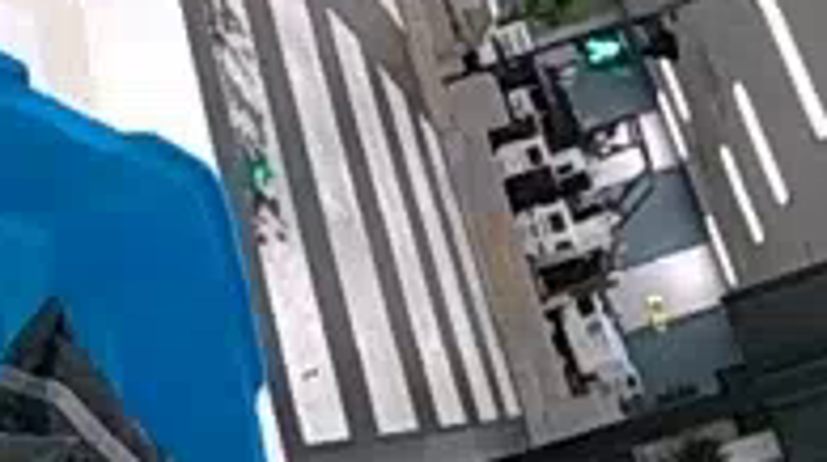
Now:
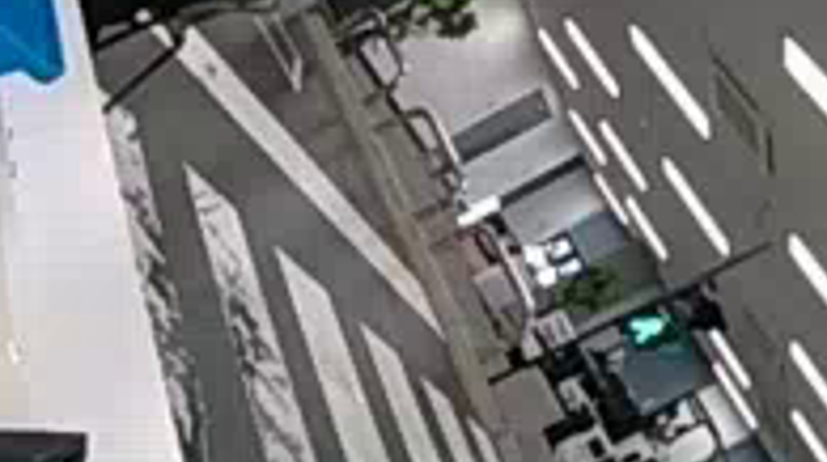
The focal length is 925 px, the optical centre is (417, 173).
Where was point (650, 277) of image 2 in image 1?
[614, 0]
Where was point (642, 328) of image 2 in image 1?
[598, 49]
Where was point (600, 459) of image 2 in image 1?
[536, 166]
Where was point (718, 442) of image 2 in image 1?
[647, 164]
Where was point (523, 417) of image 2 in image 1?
[471, 118]
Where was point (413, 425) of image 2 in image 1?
[367, 112]
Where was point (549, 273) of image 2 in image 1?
out of view
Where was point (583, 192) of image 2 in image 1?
out of view
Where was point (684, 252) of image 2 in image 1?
out of view
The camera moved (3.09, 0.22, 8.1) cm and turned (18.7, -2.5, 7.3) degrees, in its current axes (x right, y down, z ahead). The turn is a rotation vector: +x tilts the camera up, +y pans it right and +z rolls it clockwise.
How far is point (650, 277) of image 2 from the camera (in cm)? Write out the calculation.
In image 1: (614, 0)
Lens distortion: small
Corrected for the turn = (614, 0) rotated by (-18.7, 2.5, -7.3) degrees = (650, 277)
Disparity in x = 650 - 650 = 0 px, too small to triangulate
Estimated depth ≈ 816.1 cm
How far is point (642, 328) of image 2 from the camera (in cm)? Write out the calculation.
In image 1: (598, 49)
Lens distortion: small
Corrected for the turn = (598, 49) rotated by (-18.7, 2.5, -7.3) degrees = (644, 328)
Disparity in x = 644 - 642 = 2 px, too small to triangulate
Estimated depth ≈ 765.4 cm
